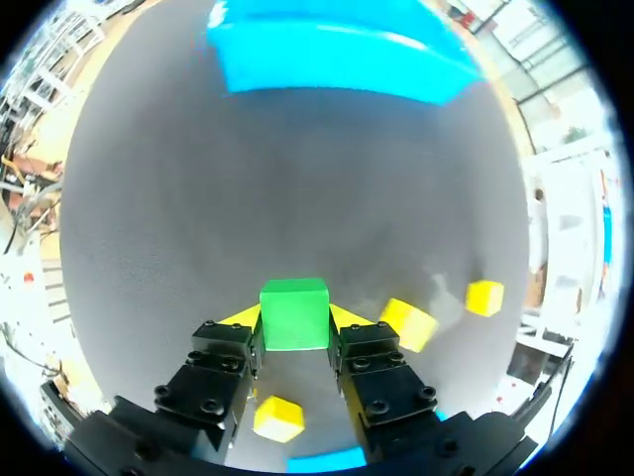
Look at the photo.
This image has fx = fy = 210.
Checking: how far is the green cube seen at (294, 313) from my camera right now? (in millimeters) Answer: 93 millimeters
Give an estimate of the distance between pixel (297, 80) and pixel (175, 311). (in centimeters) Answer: 21.3 centimeters
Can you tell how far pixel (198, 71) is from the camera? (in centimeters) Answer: 14.4 centimeters
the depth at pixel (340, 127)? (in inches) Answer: 6.0 inches
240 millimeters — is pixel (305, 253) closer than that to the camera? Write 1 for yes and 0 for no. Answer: 1
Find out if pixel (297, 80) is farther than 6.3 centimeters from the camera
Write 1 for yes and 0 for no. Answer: 1
